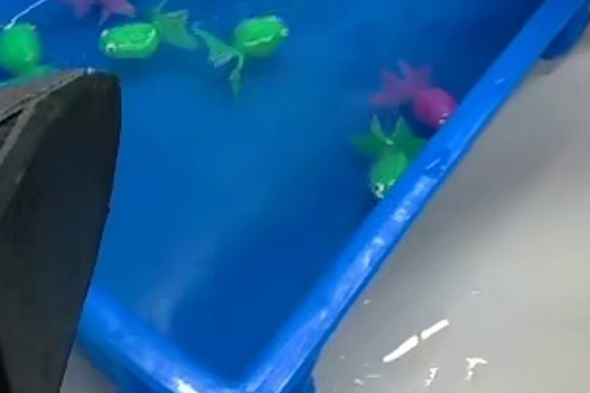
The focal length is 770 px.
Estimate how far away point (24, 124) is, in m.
0.072
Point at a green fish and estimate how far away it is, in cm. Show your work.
Position in the image: (257, 37)
Edge pixels: (212, 64), (261, 15)
Size in pixels = √((261 − 212)² + (64 − 15)²) = 69 px
Physical size ≈ 2.9 cm
Distance from the camera = focal length × physical size / size in pixels = 770 × 2.9 / 69 = 32.4 cm
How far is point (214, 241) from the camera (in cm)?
27.1
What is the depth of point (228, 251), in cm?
27.0
